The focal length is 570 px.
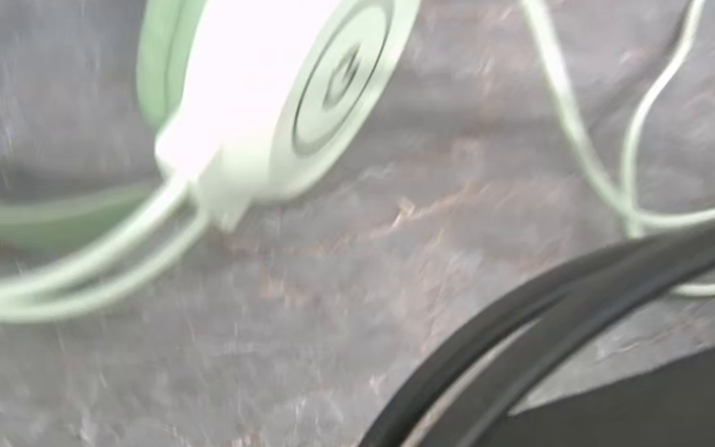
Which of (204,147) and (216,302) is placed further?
(216,302)

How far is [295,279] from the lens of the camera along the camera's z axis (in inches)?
8.74

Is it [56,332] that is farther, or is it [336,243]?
[336,243]

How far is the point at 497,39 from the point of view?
0.928 ft

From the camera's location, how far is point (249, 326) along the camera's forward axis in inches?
8.33

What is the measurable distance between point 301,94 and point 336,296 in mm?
80

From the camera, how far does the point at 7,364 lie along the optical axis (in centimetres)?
19.1

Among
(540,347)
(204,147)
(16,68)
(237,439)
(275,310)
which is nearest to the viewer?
(540,347)

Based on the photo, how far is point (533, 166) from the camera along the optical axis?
260mm

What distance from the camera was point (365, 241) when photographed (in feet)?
0.766

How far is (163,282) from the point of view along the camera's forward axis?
21.3cm

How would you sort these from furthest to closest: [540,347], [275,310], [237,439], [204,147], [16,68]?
[16,68] > [275,310] > [237,439] > [204,147] > [540,347]

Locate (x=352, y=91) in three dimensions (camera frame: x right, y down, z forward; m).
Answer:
(-0.003, -0.040, 0.207)

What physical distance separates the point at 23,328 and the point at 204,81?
4.50 inches

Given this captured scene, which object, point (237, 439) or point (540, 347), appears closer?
point (540, 347)

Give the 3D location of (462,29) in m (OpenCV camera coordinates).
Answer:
(0.046, -0.078, 0.282)

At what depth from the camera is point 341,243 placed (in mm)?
231

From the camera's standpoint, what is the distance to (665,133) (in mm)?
278

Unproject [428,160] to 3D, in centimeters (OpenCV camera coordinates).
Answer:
(2.9, -2.2, 25.2)

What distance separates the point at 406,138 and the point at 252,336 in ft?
0.342

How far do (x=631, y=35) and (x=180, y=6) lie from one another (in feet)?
0.731

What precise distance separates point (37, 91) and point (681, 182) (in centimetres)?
27.6
